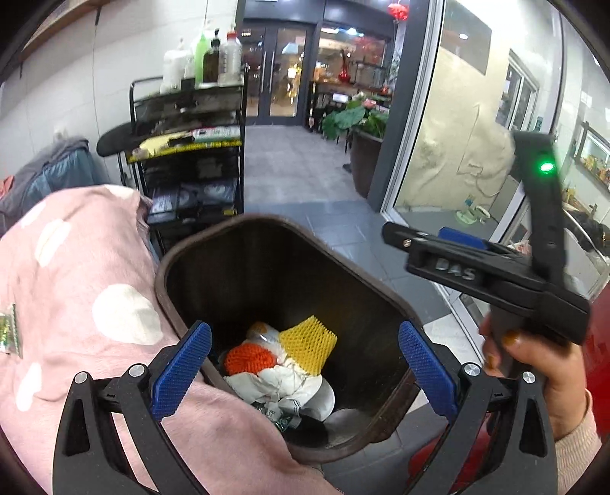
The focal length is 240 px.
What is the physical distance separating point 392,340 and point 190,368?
24.9cm

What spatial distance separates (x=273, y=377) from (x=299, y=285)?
0.534 ft

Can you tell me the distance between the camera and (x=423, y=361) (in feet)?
0.265

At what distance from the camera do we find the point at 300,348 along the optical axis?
373 millimetres

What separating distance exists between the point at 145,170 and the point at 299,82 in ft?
12.726

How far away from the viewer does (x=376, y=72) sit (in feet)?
10.714

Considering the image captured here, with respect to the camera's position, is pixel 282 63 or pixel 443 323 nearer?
pixel 443 323

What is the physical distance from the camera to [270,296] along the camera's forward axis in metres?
0.440

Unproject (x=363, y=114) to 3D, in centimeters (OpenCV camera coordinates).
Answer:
(46.1, -113.9, 159.5)

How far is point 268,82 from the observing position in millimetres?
3192

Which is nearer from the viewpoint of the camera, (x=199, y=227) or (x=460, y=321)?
(x=199, y=227)

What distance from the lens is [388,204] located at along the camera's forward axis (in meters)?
1.552

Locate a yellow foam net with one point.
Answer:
(309, 343)

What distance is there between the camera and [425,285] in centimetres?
115.5

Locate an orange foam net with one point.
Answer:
(250,360)

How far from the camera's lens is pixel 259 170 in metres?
2.280

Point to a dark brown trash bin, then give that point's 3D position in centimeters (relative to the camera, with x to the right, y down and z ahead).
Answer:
[381, 293], at (8.9, 4.5, 26.5)

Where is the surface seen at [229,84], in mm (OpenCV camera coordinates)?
(-212, -476, 496)

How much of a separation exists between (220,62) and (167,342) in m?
0.713

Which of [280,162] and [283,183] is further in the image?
[280,162]
